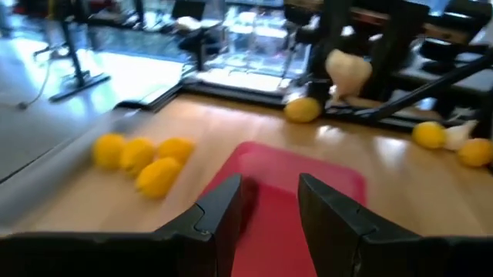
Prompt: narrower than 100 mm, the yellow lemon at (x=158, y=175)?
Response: Yes

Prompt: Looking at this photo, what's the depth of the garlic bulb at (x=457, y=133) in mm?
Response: Around 527 mm.

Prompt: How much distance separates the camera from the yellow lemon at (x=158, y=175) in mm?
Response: Approximately 354 mm.

